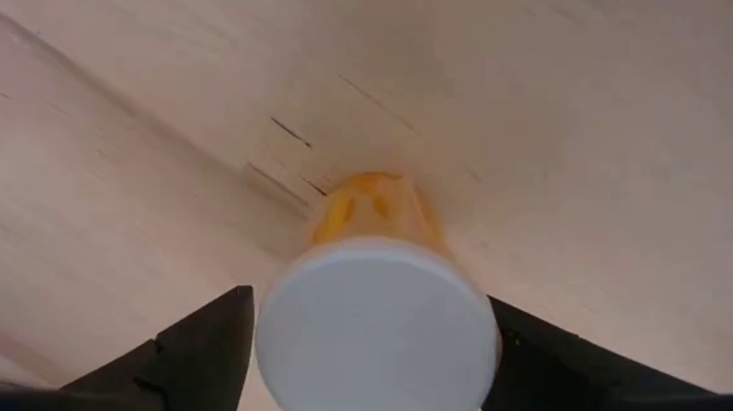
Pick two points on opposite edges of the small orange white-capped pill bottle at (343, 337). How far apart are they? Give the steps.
Real span ≈ 4.3 cm
Opposite edges: (266, 383), (461, 269)
Apparent span = √((461 - 266)² + (383 - 269)²) = 226 px
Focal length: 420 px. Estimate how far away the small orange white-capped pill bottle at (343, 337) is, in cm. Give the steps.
Distance = focal length · real span / apparent span = 420 · 4.3 / 226 = 8.0 cm
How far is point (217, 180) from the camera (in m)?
0.139
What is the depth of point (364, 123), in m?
0.125
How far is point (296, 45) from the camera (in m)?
0.120
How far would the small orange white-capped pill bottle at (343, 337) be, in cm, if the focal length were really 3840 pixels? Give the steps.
Distance = focal length · real span / apparent span = 3840 · 4.3 / 226 = 73.1 cm
